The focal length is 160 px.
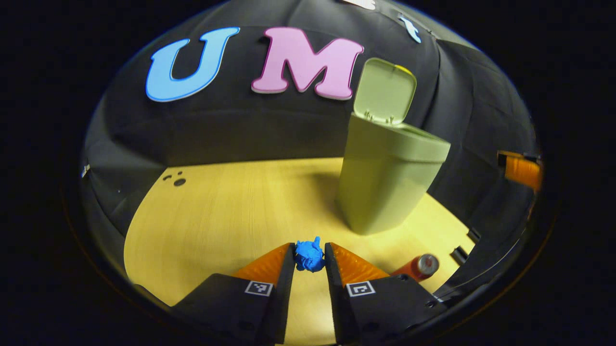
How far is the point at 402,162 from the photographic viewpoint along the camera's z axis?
22.7 centimetres

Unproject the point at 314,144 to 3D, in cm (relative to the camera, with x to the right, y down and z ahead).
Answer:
(2.4, -15.5, 61.0)

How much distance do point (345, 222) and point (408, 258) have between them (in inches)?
8.30

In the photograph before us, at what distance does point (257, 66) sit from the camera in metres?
0.313

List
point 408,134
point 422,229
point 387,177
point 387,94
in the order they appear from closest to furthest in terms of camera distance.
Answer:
point 408,134 < point 387,177 < point 387,94 < point 422,229

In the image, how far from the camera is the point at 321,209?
42.2 centimetres

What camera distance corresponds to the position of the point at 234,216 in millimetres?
354

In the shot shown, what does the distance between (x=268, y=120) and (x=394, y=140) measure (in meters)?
0.403

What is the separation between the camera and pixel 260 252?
10.94 inches

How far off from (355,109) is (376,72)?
0.426 feet

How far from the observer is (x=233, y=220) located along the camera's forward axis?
1.119 ft

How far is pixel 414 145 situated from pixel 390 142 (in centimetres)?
4.3

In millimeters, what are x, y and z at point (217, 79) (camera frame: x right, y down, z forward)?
(-261, -326, 299)

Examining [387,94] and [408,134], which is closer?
[408,134]

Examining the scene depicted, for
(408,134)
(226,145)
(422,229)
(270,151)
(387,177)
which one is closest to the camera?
(408,134)

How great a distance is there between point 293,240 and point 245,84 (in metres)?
0.496

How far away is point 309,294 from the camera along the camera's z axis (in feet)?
0.663

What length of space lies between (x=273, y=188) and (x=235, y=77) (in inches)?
16.32

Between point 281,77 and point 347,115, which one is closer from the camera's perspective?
point 281,77

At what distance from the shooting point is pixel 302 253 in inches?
4.66

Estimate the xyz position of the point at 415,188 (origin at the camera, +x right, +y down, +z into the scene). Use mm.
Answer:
(230, 26, 274)

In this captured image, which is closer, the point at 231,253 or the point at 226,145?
the point at 231,253

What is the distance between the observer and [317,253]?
12.0cm
